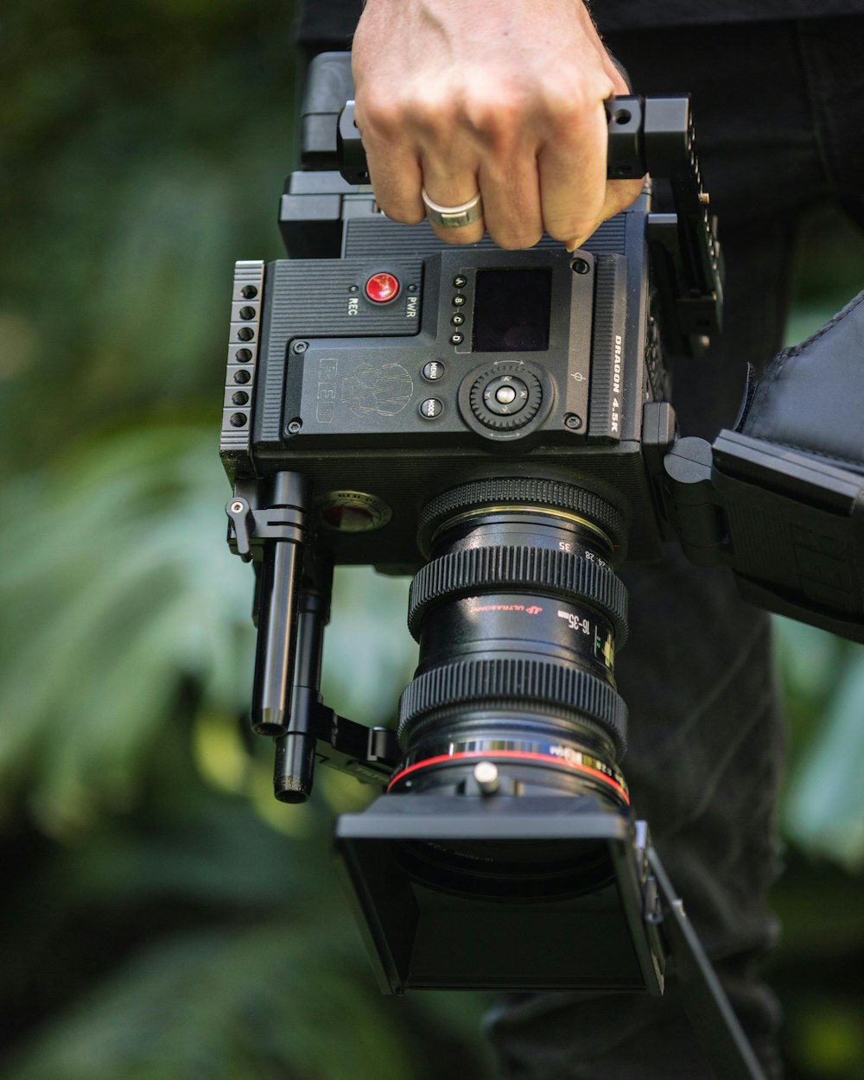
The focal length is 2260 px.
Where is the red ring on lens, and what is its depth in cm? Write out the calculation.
Location: (514, 756)
Edge pixels: (402, 769), (625, 789)
Size in pixels = sqrt((625 - 402)^2 + (789 - 769)^2) = 224 px
True size ≈ 8.1 cm
Depth = focal length * true size / size in pixels = 2260 * 8.1 / 224 = 81.7 cm
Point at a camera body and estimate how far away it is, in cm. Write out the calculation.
Location: (449, 377)
Edge pixels: (225, 397), (660, 358)
Size in pixels = sqrt((660 - 225)^2 + (397 - 358)^2) = 437 px
True size ≈ 17.2 cm
Depth = focal length * true size / size in pixels = 2260 * 17.2 / 437 = 89.0 cm
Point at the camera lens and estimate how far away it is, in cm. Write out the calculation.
Location: (514, 675)
Edge pixels: (505, 898), (524, 478)
Size in pixels = sqrt((524 - 505)^2 + (898 - 478)^2) = 420 px
True size ≈ 16.0 cm
Depth = focal length * true size / size in pixels = 2260 * 16.0 / 420 = 86.1 cm
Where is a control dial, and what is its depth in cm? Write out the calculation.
Location: (505, 397)
Edge pixels: (471, 409), (540, 385)
Size in pixels = sqrt((540 - 471)^2 + (409 - 385)^2) = 73 px
True size ≈ 2.8 cm
Depth = focal length * true size / size in pixels = 2260 * 2.8 / 73 = 86.7 cm
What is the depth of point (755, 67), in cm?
100.2
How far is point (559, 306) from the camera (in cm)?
88.2
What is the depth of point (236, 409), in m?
0.903
